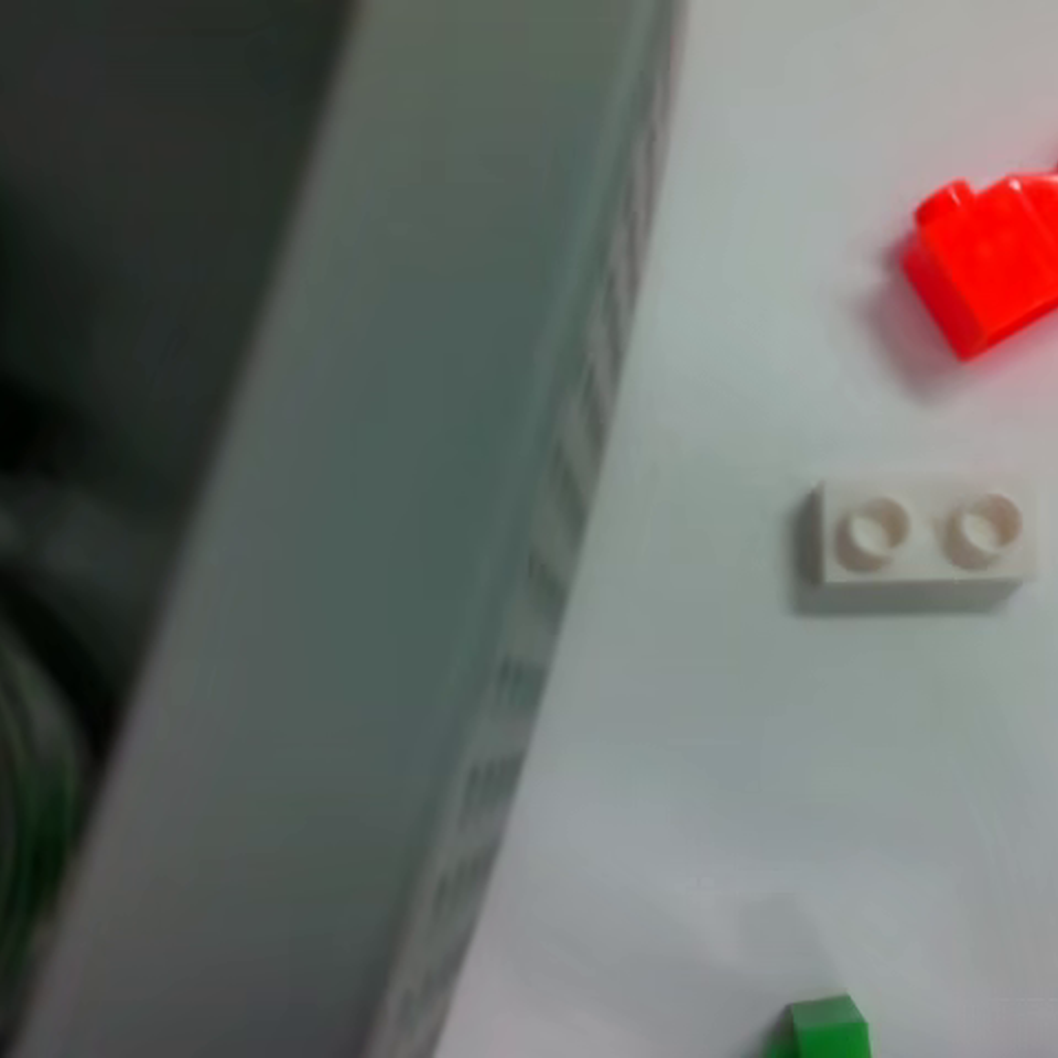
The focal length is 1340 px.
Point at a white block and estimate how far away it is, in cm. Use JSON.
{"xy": [893, 527], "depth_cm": 19.4}
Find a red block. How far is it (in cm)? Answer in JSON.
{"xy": [990, 258], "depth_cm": 19.6}
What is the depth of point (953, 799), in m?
0.200
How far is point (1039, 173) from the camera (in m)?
0.211
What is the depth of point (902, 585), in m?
0.196
